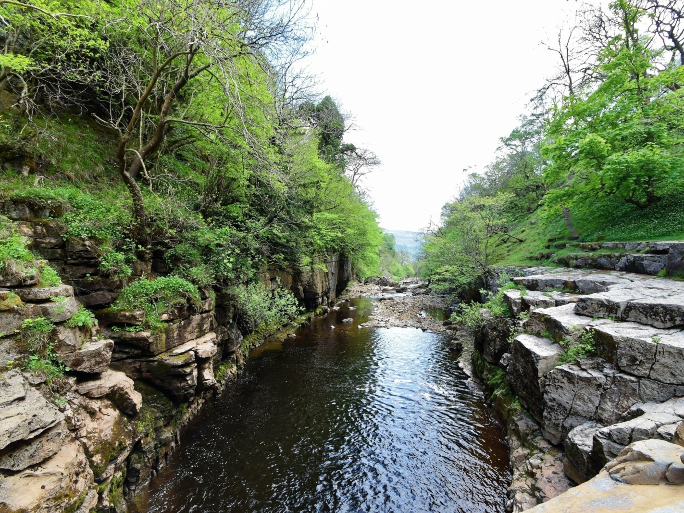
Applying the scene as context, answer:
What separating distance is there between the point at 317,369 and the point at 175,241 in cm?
802

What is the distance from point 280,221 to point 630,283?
48.3 feet

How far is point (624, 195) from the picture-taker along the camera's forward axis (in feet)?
37.8

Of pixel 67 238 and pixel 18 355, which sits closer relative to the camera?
pixel 18 355

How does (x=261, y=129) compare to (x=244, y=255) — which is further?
(x=244, y=255)

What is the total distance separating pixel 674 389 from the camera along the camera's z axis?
4363mm

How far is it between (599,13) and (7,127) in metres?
28.4

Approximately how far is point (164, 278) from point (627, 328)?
1185 cm

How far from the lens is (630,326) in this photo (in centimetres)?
557

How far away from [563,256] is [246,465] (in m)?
16.2

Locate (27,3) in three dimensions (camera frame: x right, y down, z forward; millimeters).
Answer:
(-7638, -6177, 7065)

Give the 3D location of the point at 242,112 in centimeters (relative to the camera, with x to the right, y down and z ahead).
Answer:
(-268, -395, 758)

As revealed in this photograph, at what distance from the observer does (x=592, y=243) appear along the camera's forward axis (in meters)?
12.0

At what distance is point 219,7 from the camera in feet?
22.1

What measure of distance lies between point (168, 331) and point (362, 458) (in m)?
6.49

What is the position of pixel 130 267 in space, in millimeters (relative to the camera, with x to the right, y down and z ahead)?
(-6087, 313, 8198)

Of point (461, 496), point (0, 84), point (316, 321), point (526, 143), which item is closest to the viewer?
point (461, 496)

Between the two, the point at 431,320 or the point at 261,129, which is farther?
the point at 431,320

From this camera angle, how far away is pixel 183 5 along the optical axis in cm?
739

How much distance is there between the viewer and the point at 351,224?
25720 mm

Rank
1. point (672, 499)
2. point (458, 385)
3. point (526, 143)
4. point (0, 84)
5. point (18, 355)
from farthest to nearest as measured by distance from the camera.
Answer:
point (526, 143)
point (458, 385)
point (0, 84)
point (18, 355)
point (672, 499)

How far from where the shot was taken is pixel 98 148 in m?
10.5

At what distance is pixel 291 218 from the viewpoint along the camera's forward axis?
52.3ft
